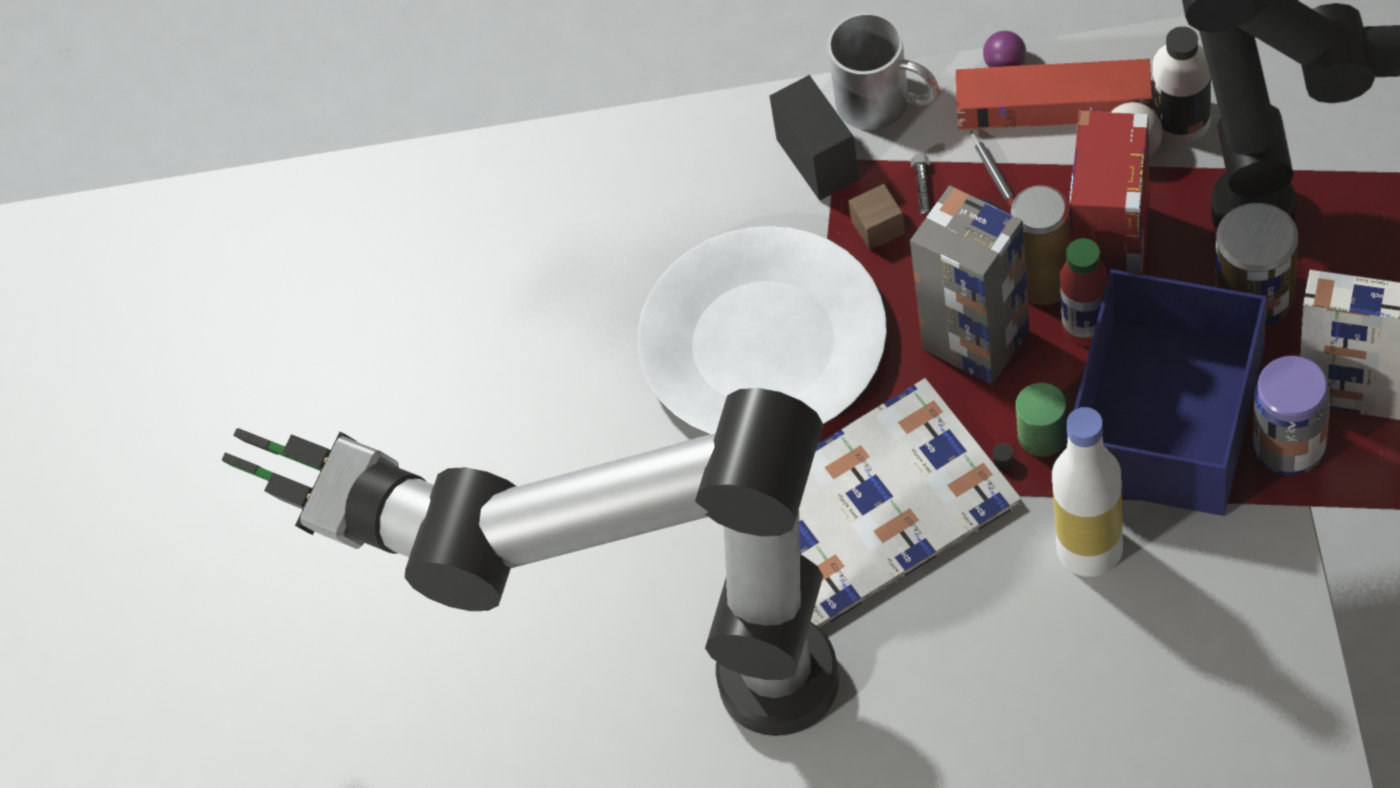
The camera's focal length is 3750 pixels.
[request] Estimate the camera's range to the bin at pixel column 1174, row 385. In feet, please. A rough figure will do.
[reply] 11
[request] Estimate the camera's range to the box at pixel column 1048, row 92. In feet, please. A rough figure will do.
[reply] 12
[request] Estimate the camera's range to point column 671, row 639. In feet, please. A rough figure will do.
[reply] 11
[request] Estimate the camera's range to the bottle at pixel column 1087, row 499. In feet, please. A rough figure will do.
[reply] 11
